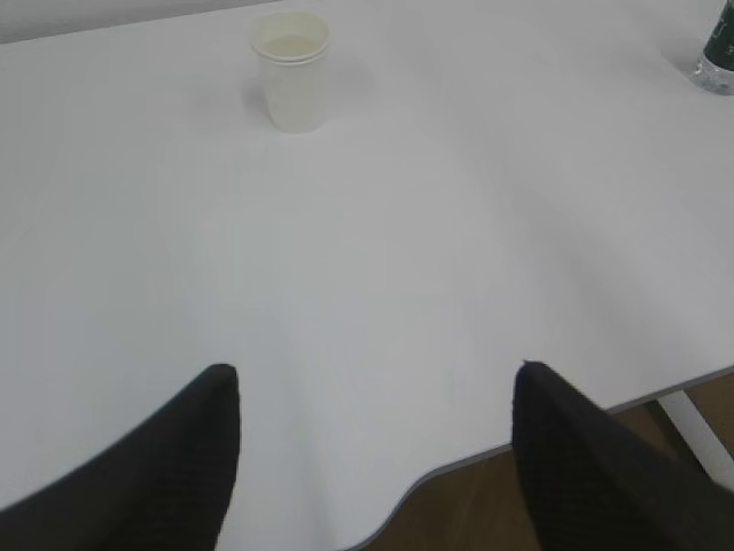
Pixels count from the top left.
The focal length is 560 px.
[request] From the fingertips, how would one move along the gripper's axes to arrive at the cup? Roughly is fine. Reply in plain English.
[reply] 73 mm to the left, 74 mm up and 428 mm forward in the gripper frame.
